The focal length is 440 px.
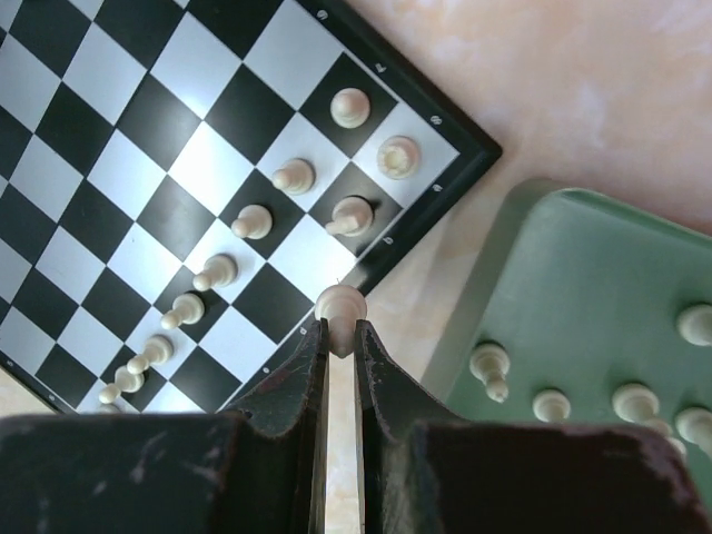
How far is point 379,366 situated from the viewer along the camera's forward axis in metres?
0.101

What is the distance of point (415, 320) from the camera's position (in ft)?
0.736

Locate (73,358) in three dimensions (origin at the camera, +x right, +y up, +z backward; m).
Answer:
(-0.162, -0.051, -0.248)

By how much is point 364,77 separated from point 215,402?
0.183 meters

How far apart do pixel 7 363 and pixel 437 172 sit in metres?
0.271

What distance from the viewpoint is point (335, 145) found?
190 millimetres

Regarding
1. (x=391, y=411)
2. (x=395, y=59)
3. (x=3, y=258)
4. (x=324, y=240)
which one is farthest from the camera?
(x=3, y=258)

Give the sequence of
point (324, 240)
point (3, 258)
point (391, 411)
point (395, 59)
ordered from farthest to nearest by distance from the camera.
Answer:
point (3, 258)
point (324, 240)
point (395, 59)
point (391, 411)

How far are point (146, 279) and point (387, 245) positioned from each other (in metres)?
0.127

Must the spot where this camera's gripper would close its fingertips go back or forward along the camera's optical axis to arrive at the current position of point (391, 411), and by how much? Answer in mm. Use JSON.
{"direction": "back", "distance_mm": 73}

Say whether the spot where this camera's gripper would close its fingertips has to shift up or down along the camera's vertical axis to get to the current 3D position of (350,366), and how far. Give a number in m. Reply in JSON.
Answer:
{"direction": "down", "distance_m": 0.032}

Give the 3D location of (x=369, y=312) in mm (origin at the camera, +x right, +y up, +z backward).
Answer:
(7, -22, -227)

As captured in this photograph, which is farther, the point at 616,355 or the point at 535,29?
the point at 616,355

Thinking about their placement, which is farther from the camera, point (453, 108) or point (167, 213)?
point (167, 213)

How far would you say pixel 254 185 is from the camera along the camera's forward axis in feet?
0.660

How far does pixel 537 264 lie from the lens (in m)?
0.205

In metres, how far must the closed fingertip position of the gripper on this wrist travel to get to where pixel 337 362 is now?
0.095

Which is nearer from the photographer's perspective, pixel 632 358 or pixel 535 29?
pixel 535 29

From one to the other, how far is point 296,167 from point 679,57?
0.162 m

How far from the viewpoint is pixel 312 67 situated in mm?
183

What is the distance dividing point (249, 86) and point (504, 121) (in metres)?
0.113

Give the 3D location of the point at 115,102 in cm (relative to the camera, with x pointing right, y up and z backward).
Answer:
(-11.2, 7.8, -20.1)

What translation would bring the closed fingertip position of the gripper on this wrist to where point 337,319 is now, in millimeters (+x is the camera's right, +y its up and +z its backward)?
(-3, 3, -6)

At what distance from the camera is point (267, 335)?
8.74 inches

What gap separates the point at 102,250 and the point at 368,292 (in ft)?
0.458

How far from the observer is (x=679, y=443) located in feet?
0.705

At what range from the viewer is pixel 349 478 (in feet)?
0.850
